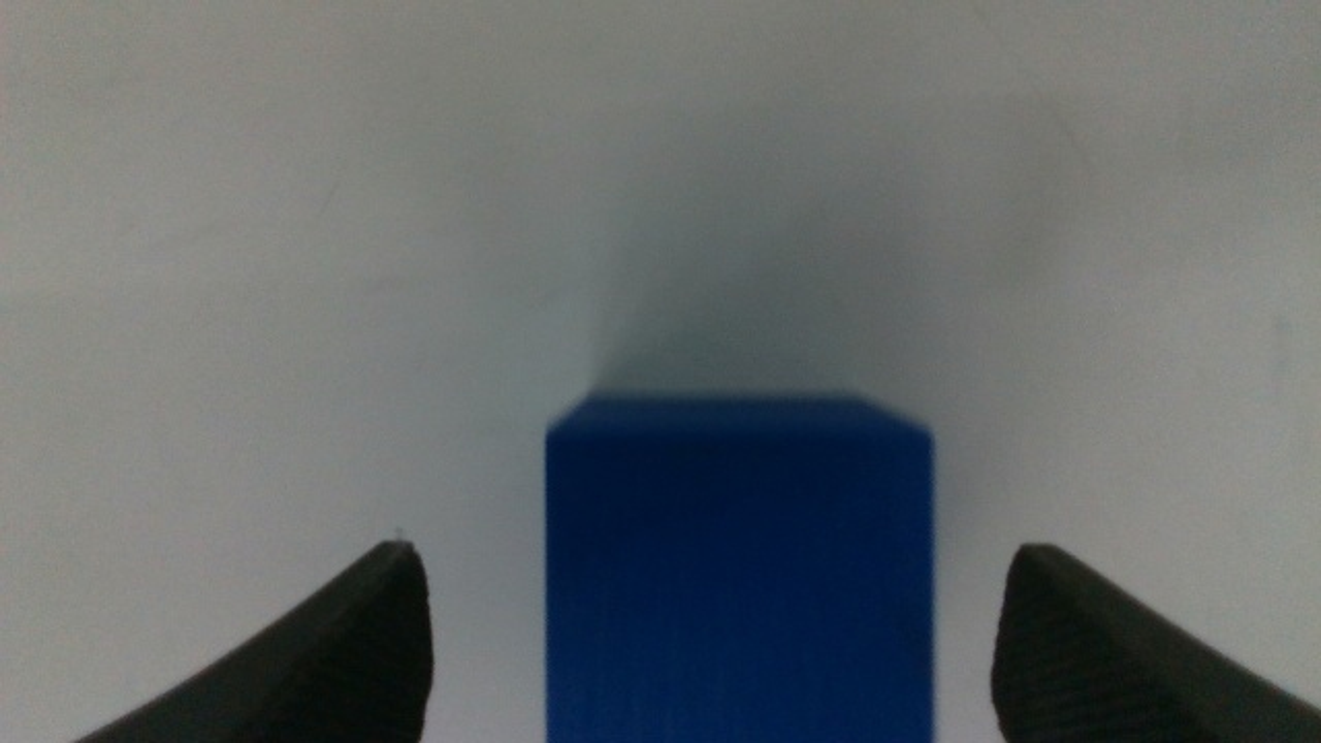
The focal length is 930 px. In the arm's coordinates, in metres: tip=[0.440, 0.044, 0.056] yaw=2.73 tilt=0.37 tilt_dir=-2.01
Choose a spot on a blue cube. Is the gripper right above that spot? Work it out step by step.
Blue cube: pixel (737, 568)
Going straight down, the gripper lands at: (704, 628)
Error right in the image ≈ 0.004 m
Error up in the image ≈ 0.008 m
Image right, in the arm's axes = (cos(yaw), sin(yaw)) = (cos(2.73), sin(2.73)) = (-0.916, 0.400)
Image up, in the arm's axes = (-sin(yaw), cos(yaw)) = (-0.400, -0.916)
Move = error right × image right + error up × image up = 0.004 × (-0.916, 0.400) + 0.008 × (-0.400, -0.916) = (-0.007, -0.006) m
Target = tip + move = (0.440, 0.044) + (-0.007, -0.006) = (0.433, 0.038) m
Length of the move = √((-0.007)² + (-0.006)²) = 0.009 m
Lined up (within 0.02 m)? 0.009 < 0.02, so yes
